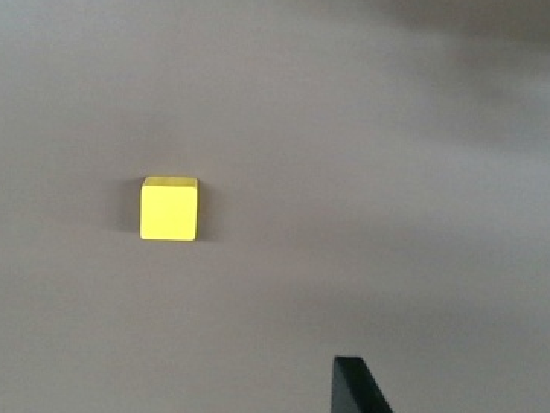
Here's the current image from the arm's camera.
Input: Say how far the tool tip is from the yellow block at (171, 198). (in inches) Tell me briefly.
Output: The gap from the gripper tips to the yellow block at (171, 198) is around 14.0 in.
